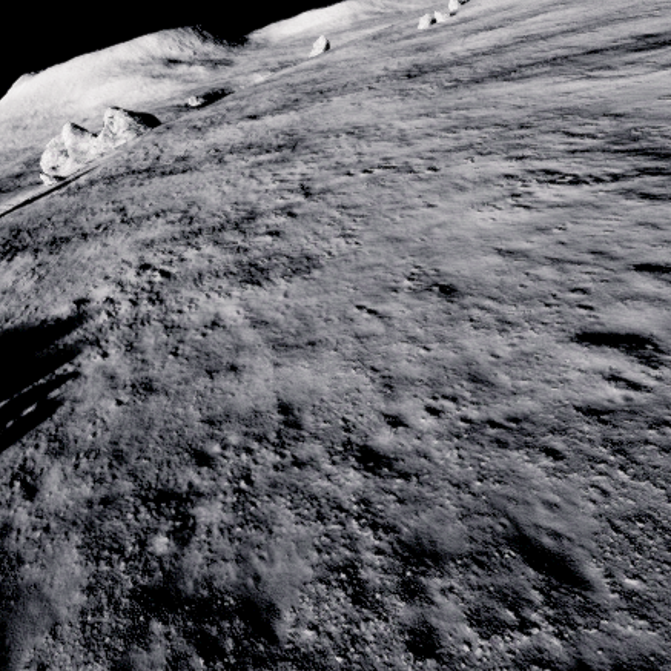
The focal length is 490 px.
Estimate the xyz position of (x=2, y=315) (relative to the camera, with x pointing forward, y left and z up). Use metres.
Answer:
(21.73, 14.57, 0.96)

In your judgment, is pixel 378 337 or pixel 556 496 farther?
pixel 378 337

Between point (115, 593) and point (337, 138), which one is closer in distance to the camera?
point (115, 593)

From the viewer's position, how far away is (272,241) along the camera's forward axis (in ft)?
67.2

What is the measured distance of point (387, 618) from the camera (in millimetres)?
6750

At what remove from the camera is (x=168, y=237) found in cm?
2528

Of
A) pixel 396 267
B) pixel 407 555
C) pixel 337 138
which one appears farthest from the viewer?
pixel 337 138

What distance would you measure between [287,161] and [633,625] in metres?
31.0

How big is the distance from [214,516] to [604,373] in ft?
25.3

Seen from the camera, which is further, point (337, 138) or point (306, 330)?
point (337, 138)

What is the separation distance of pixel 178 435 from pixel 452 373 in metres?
6.34

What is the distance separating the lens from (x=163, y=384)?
44.7 ft

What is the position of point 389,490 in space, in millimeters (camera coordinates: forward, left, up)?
(8533, -913, -2572)

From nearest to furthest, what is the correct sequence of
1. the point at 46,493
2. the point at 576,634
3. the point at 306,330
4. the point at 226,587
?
the point at 576,634 → the point at 226,587 → the point at 46,493 → the point at 306,330

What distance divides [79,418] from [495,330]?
35.8 feet

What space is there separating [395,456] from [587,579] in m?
3.55

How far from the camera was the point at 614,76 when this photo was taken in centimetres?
2736

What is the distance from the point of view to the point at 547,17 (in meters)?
56.8

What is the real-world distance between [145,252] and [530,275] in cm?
1860

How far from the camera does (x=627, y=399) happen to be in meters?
8.65

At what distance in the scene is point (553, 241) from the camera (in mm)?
14037

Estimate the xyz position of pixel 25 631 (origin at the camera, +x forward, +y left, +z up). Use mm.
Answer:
(8277, 4888, -4627)

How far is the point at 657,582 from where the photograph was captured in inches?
240
